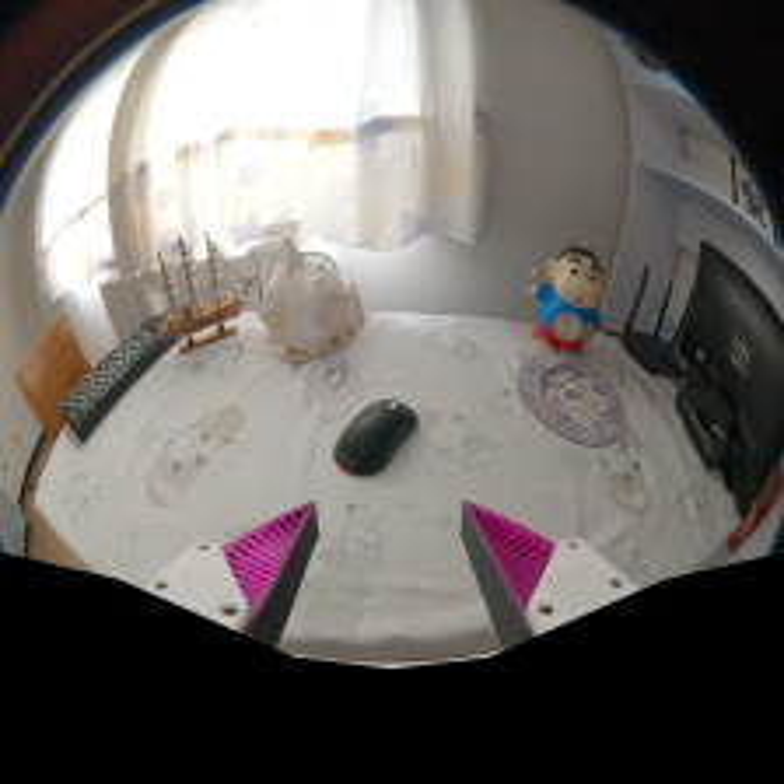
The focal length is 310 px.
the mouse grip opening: 0.06 metres
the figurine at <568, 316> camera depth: 0.51 metres
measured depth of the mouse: 0.36 metres
